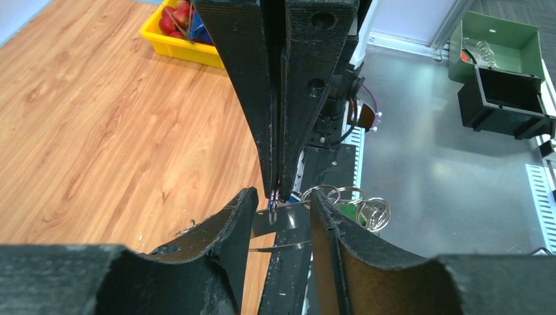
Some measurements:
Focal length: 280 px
[INFO] farthest of the point at (x=101, y=158) and the point at (x=511, y=24): point at (x=511, y=24)
[INFO] camera depth of the point at (x=195, y=112) (m): 0.584
[INFO] the point at (x=312, y=28) distance to camera (m): 0.091
[INFO] camera proximity the point at (x=370, y=72) vs the point at (x=239, y=216): point at (x=239, y=216)
[INFO] Distance (the point at (x=511, y=24), the point at (x=195, y=112)) (m): 0.810
[INFO] the point at (x=312, y=28) ↔ the point at (x=208, y=127) distance (m): 0.502
